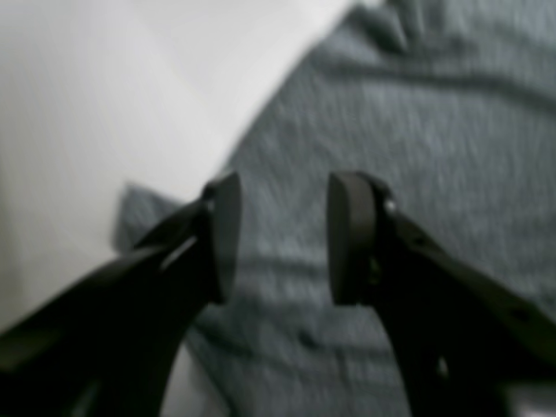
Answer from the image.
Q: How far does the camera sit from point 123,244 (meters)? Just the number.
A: 0.179
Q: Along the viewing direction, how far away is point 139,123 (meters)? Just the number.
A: 0.189
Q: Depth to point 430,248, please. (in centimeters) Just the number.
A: 7.7
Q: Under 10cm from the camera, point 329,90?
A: no
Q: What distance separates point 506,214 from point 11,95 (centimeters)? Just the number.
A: 33.5
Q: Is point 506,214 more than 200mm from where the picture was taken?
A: yes
